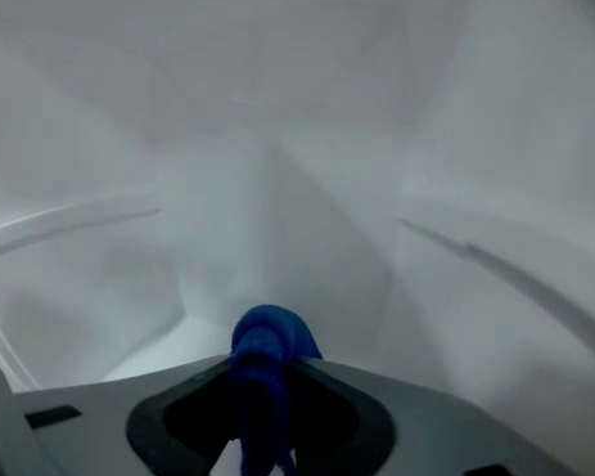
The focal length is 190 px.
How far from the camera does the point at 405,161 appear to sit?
11.5 cm

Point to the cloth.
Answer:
[269, 342]

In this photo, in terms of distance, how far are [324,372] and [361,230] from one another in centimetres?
8.7

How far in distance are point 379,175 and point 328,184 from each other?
33mm

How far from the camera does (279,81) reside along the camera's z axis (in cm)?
12.2

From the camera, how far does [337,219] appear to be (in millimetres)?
129

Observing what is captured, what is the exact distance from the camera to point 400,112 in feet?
0.364

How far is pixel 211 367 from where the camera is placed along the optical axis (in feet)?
0.233

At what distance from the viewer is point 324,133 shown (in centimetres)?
12.3

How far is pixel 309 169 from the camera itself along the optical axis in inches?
5.07

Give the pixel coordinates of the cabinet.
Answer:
[282, 178]

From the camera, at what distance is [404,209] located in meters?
0.120

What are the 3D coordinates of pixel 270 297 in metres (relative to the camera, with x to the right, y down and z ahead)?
(-0.020, 0.046, 0.143)

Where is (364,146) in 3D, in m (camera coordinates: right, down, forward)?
(0.043, -0.059, 0.120)

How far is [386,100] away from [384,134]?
2.4cm
